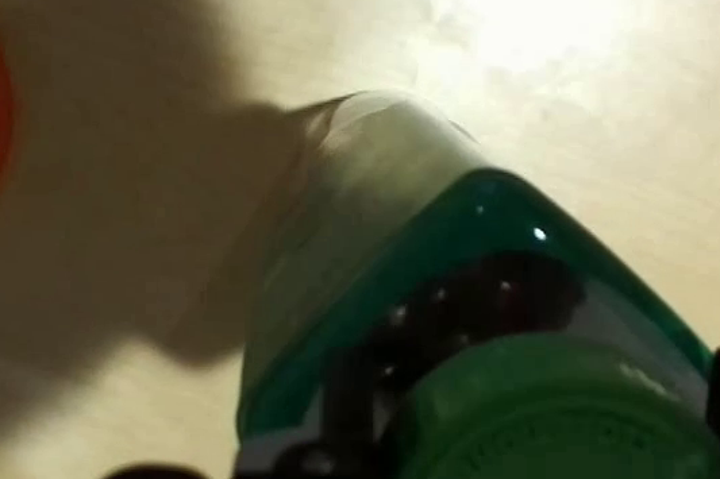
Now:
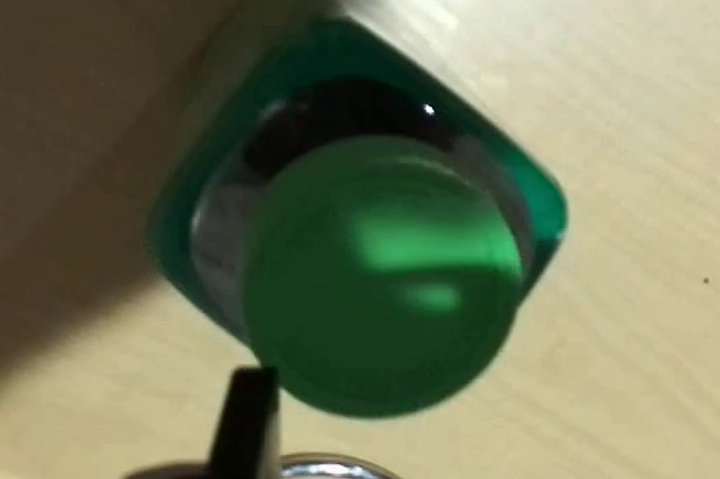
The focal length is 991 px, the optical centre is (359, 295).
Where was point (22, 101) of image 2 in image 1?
hidden
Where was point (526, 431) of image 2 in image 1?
out of view
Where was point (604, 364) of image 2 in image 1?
out of view
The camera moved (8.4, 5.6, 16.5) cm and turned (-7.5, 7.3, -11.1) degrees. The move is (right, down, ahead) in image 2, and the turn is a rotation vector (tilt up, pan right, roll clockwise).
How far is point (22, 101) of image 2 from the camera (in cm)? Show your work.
Same point in image 1: hidden, so can't triangulate
Depth by eye ≈ 36.5 cm
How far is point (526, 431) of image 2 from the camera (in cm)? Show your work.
Same point in image 1: out of view, so can't triangulate
Depth by eye ≈ 45.4 cm
